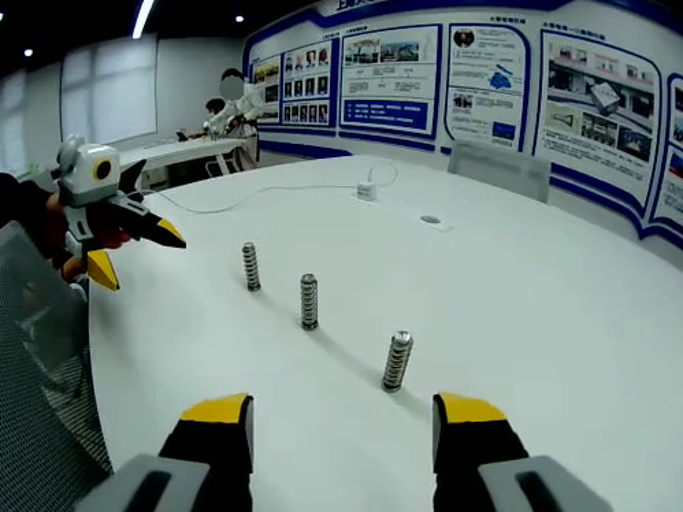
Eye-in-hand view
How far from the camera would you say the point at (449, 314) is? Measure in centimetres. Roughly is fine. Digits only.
30

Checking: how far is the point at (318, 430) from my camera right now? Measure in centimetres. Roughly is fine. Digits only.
18

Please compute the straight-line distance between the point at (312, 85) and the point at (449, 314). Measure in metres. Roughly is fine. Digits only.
3.49

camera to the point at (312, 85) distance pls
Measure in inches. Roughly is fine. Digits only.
119

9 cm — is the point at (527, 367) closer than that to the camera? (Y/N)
N

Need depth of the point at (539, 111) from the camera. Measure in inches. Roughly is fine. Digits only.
59

